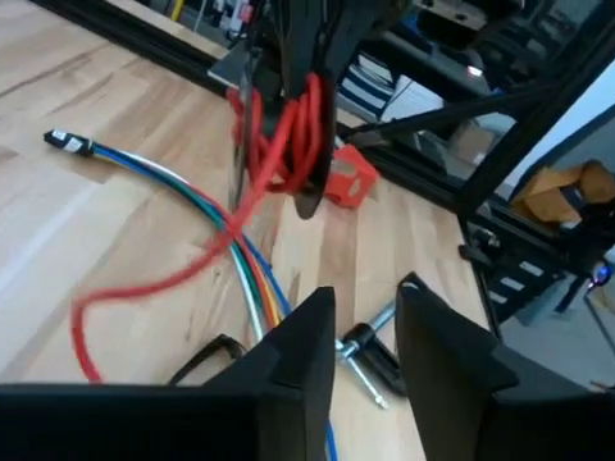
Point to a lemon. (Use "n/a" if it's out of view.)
n/a
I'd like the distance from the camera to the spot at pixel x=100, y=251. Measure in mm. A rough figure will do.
331mm
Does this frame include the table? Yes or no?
yes
